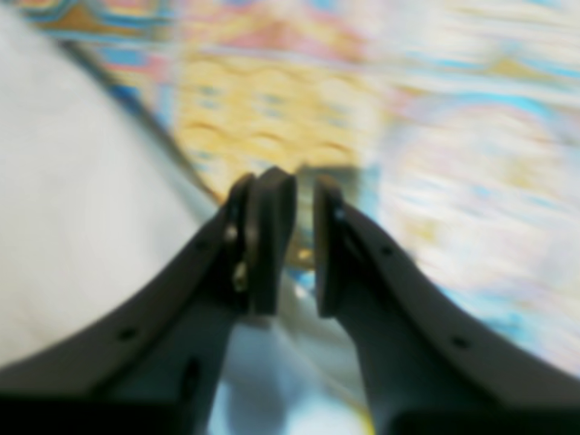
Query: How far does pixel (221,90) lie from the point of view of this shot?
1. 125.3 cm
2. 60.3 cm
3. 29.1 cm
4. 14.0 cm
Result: 4
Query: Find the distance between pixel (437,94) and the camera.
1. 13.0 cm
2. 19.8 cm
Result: 1
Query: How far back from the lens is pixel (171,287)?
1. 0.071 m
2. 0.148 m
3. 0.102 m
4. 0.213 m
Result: 1
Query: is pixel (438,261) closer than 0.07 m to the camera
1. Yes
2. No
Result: 2
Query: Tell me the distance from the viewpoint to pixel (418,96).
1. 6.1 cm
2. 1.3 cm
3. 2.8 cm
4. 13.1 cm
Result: 4
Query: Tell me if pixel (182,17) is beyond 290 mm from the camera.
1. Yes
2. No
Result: 2
